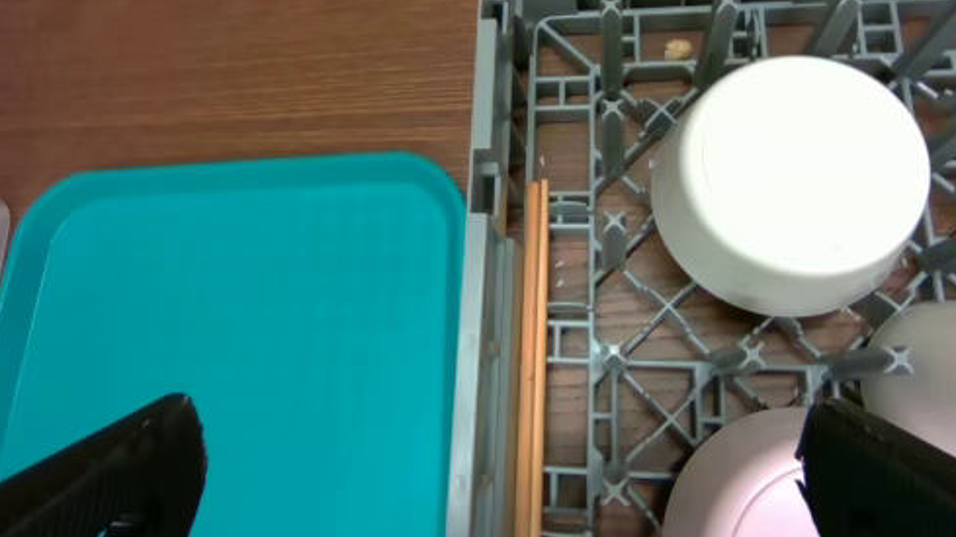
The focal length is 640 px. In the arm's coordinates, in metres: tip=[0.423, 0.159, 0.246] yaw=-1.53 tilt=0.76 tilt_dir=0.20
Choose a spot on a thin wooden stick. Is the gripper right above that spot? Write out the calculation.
Thin wooden stick: pixel (532, 190)
Where the gripper would land: (577, 415)
Error right in the picture ≈ -0.019 m
Error up in the picture ≈ 0.114 m
Picture right, in the arm's axes = (cos(yaw), sin(yaw)) = (cos(-1.53), sin(-1.53)) = (0.041, -0.999)
Picture up, in the arm's axes = (-sin(yaw), cos(yaw)) = (0.999, 0.041)
Move = error right × picture right + error up × picture up = -0.019 × (0.041, -0.999) + 0.114 × (0.999, 0.041) = (0.113, 0.024) m
New position = tip + move = (0.423, 0.159) + (0.113, 0.024) = (0.536, 0.183) m
Distance to move = √(0.113² + 0.024²) = 0.116 m
Lined up (within 0.02 m)? 0.116 ≥ 0.02, so no
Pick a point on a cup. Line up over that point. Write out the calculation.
Cup: pixel (792, 159)
Where the gripper would land: (577, 415)
Error right in the picture ≈ 0.094 m
Error up in the picture ≈ 0.099 m
Picture right, in the arm's axes = (cos(yaw), sin(yaw)) = (cos(-1.53), sin(-1.53)) = (0.041, -0.999)
Picture up, in the arm's axes = (-sin(yaw), cos(yaw)) = (0.999, 0.041)
Move = error right × picture right + error up × picture up = 0.094 × (0.041, -0.999) + 0.099 × (0.999, 0.041) = (0.103, -0.090) m
New position = tip + move = (0.423, 0.159) + (0.103, -0.090) = (0.526, 0.069) m
Distance to move = √(0.103² + (-0.090)²) = 0.137 m
Already lined up (within 0.02 m)? 0.137 ≥ 0.02, so no
